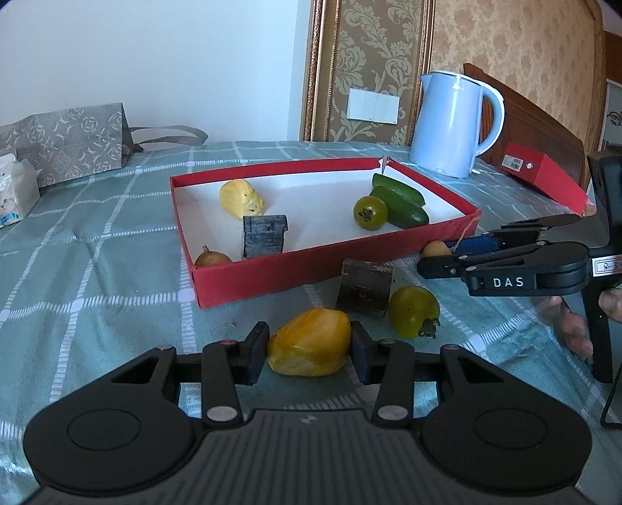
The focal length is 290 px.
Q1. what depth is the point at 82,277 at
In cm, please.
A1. 18.9 cm

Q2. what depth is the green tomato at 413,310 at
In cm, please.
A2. 16.6 cm

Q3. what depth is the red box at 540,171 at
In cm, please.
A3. 56.7 cm

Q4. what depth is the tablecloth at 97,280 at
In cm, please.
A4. 18.9 cm

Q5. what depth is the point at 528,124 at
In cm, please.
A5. 100.1 cm

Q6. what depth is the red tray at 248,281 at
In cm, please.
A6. 18.6 cm

